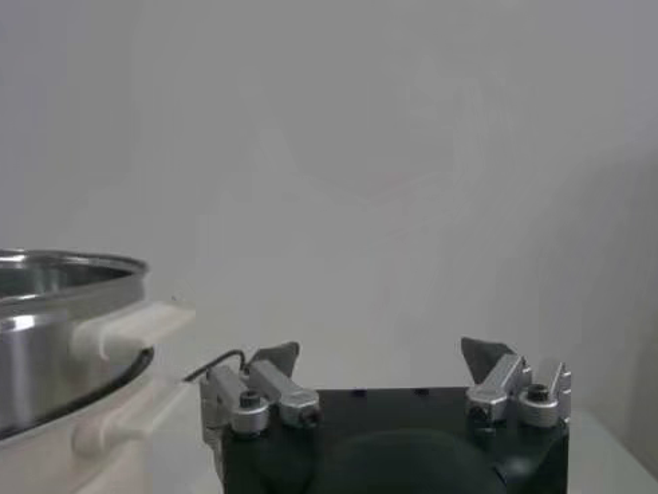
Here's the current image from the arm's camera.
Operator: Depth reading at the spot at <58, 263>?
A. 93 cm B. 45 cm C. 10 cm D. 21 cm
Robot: B
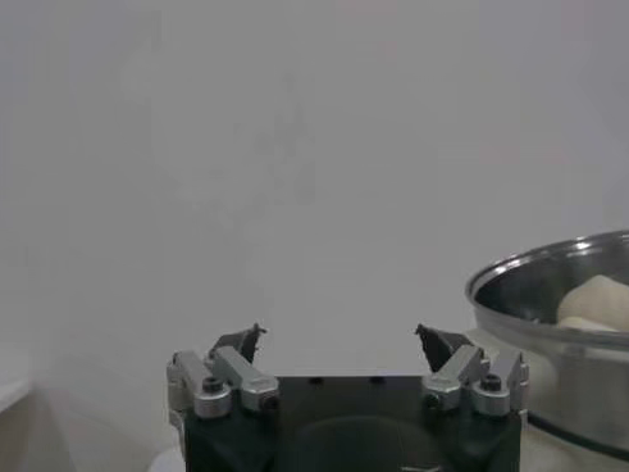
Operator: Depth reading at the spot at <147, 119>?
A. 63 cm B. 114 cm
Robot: A
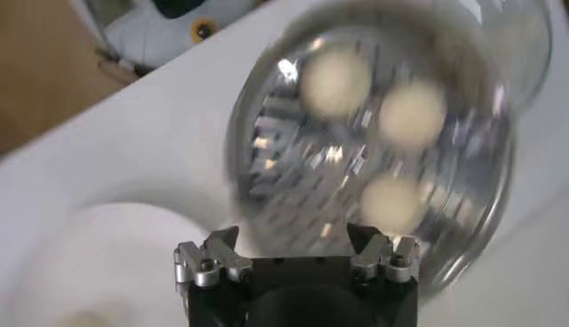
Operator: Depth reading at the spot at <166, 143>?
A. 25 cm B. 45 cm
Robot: B
